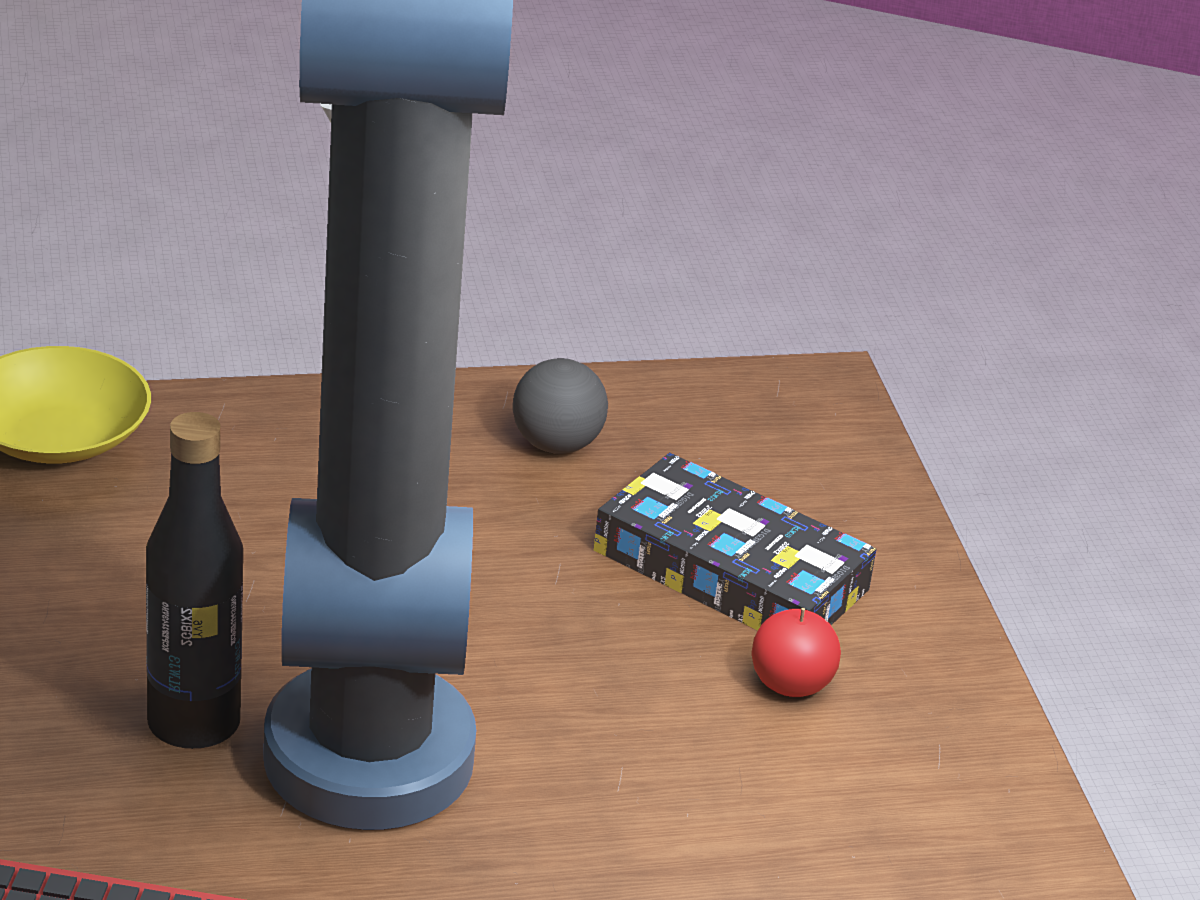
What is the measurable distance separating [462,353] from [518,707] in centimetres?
165.6

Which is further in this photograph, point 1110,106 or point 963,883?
point 1110,106

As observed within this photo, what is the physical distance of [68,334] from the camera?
11.440 feet

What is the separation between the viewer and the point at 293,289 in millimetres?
3612

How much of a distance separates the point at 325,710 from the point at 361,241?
336 mm

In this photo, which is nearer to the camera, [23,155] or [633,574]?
[633,574]

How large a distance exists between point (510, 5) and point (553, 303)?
2.12m

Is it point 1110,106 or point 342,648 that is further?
point 1110,106

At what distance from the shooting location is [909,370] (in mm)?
3581

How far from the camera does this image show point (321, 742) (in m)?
1.80

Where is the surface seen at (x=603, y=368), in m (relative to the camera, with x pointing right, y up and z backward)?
(0.003, 0.063, -2.239)

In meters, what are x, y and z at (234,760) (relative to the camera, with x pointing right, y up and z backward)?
(-0.233, -0.198, -1.833)

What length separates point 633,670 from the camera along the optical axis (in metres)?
1.94

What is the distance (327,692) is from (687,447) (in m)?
0.48

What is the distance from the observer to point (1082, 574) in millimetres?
3265

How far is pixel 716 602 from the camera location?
2.00 metres

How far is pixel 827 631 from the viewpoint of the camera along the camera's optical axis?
1.91 metres

